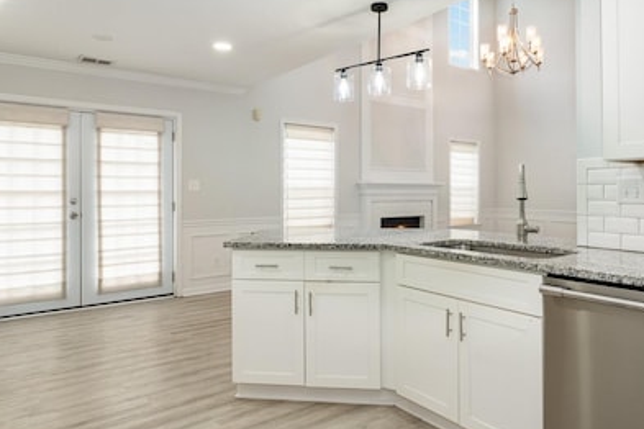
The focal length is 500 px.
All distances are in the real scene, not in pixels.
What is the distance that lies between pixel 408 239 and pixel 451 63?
582 centimetres

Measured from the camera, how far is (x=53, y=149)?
5042mm

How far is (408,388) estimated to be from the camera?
262cm

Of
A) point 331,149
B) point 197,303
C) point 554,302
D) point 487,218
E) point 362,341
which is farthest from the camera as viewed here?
point 487,218

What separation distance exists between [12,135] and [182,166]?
157 cm

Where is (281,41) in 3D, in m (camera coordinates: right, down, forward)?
(-0.34, -1.47, 4.28)

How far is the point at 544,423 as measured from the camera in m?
1.93

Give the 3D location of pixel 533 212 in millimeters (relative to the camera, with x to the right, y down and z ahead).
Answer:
(3302, -38, 7577)

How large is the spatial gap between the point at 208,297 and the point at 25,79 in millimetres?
2787

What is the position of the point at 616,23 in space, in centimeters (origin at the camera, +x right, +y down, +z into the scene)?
(126, -82, 202)

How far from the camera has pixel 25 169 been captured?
16.2 ft

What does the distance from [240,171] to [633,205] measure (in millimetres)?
4537

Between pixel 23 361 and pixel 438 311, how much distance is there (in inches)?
118

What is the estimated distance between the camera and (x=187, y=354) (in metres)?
3.81

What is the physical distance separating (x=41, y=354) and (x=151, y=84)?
2.90 metres

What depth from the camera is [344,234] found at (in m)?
3.13

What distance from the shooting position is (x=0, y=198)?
15.9 feet

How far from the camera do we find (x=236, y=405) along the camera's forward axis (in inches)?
114

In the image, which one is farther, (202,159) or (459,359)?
(202,159)

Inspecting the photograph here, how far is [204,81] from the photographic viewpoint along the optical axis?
5.73 metres

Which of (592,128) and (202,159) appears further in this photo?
(202,159)

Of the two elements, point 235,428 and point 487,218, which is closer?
point 235,428

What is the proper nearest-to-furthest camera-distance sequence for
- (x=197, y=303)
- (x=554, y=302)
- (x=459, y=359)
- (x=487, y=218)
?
(x=554, y=302) < (x=459, y=359) < (x=197, y=303) < (x=487, y=218)
